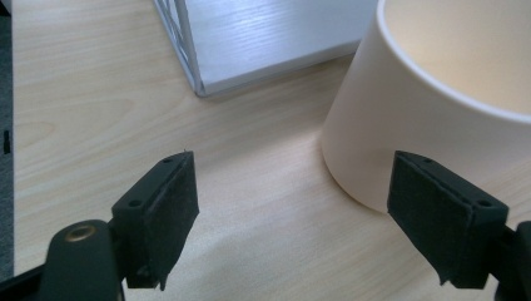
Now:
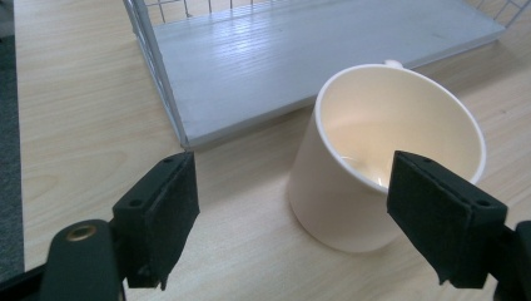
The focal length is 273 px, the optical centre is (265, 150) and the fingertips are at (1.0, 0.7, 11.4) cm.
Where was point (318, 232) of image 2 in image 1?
[357, 194]
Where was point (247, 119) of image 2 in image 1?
[272, 65]
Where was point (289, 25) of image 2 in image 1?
out of view
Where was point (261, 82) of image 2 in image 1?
[287, 27]
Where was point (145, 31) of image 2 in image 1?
out of view
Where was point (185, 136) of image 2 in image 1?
[201, 82]
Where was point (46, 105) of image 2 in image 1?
[44, 49]
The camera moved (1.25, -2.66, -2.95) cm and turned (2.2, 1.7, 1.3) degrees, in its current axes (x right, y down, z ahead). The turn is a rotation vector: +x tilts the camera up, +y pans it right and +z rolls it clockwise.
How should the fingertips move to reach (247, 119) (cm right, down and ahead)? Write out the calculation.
Same point in image 1: (272, 65)
Lens distortion: small
Corrected for the turn = (272, 65) rotated by (-2.2, -1.7, -1.3) degrees = (262, 76)
Shift in y = 76 - 119 = -43 px
Pixels from centre = 76 - 150 = -74 px
Depth = (focal length * move down - pixels from centre * move ahead) / shift = (273 * (-2.66) - (-74) * (-2.95)) / (-43) = (-726.18 - 218.3) / (-43) = -944.48 / (-43) = 22.0 cm
Right of the camera = (x - centre x) * depth / focal length = (247 - 265) * 22.0 / 273 = -1.5 cm
Down from the camera = (y - centre y) * depth / focal length = (119 - 150) * 22.0 / 273 = -2.5 cm
Offset = (right, down, depth) - fingertips = (-1.5, -2.5, 22.0) - (1.0, 0.7, 11.4) = (-2.5, -3.2, 10.6) cm
Between the fingers? no
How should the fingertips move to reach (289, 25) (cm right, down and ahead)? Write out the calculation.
Same point in image 1: out of view, so can't triangulate
Estimated depth: about 29.6 cm
Right of the camera = (x - centre x) * depth / focal length = (289 - 265) * 29.6 / 273 = 2.6 cm
Down from the camera = (y - centre y) * depth / focal length = (25 - 150) * 29.6 / 273 = -13.6 cm
Offset = (right, down, depth) - fingertips = (2.6, -13.6, 29.6) - (1.0, 0.7, 11.4) = (1.6, -14.3, 18.2) cm
Between the fingers? no
